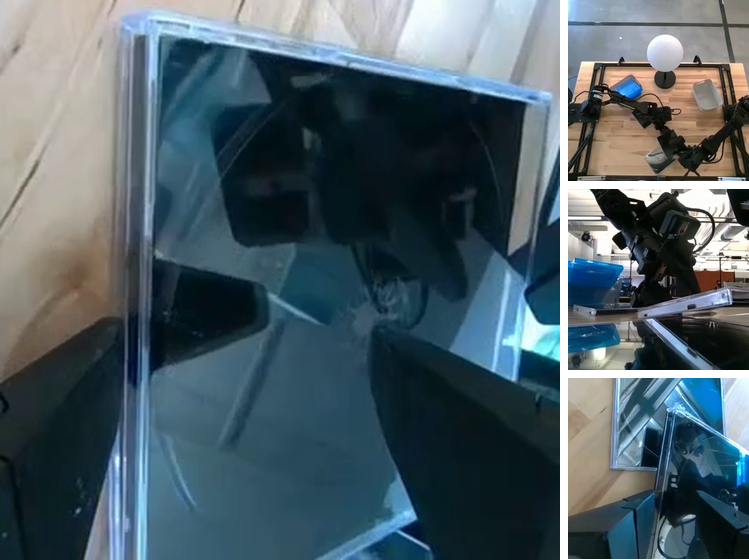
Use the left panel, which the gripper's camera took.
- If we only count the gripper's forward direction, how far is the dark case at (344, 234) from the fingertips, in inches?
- ~1.7 inches
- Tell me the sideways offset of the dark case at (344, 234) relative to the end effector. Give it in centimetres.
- right by 2.5 centimetres
